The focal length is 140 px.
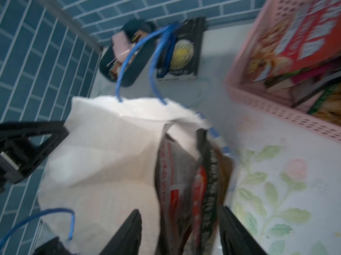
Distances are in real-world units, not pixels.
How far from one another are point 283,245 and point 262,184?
12.1 cm

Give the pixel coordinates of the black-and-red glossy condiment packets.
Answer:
[178,176]

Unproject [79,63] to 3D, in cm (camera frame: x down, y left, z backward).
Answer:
(-28.2, 42.5, -70.9)

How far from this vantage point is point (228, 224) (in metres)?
0.07

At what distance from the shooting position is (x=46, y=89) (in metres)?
0.60

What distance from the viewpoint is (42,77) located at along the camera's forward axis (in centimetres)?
58.6

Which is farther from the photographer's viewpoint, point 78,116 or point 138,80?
point 138,80

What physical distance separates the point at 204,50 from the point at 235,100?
0.21 m

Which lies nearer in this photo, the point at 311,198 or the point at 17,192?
the point at 311,198

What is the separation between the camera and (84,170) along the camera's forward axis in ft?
0.93

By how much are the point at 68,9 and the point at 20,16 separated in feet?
0.54

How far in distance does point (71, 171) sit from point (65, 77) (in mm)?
553

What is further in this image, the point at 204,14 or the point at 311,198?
the point at 204,14

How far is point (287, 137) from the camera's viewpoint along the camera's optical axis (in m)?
0.34

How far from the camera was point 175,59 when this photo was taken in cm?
51.2

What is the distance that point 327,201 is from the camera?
0.28 m

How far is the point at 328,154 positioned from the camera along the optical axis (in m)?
0.30

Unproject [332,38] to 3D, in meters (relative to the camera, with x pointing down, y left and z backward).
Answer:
(-0.136, -0.264, -0.226)
